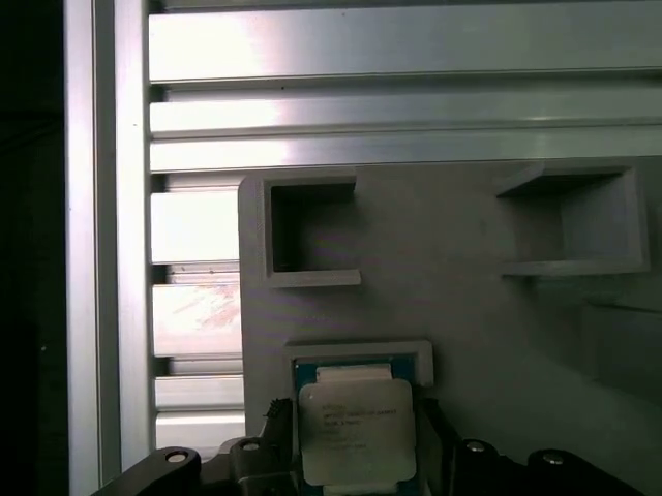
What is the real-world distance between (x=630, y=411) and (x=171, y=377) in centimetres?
19.4

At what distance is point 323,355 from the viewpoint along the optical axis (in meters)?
0.157

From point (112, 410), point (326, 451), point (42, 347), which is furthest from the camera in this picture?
point (42, 347)

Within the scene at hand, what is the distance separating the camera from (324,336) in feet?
0.556

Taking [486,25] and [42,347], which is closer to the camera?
[486,25]

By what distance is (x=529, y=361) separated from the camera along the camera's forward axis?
0.169 metres

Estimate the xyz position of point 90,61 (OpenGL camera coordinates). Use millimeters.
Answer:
(-105, 85, -179)

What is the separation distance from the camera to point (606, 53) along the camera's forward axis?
0.179 metres

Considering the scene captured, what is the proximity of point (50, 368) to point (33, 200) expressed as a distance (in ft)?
1.388

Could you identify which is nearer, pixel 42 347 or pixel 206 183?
pixel 206 183

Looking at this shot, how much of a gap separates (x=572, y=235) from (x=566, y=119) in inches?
2.16

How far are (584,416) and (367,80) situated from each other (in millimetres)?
170

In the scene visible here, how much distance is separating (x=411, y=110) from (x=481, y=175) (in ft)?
0.138

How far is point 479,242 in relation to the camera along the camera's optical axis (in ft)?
0.558

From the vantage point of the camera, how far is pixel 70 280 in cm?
17.5

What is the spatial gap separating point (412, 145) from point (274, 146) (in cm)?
6.0

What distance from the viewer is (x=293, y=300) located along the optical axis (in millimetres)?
170

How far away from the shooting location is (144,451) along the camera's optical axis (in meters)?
0.174

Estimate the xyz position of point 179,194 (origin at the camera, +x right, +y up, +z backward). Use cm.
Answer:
(-6.6, 2.6, -17.8)

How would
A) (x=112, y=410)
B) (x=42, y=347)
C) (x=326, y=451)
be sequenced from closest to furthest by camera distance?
(x=326, y=451) < (x=112, y=410) < (x=42, y=347)

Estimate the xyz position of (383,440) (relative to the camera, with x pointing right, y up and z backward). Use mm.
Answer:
(20, -69, -151)

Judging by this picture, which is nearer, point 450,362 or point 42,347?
point 450,362

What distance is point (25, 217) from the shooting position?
1.023 m
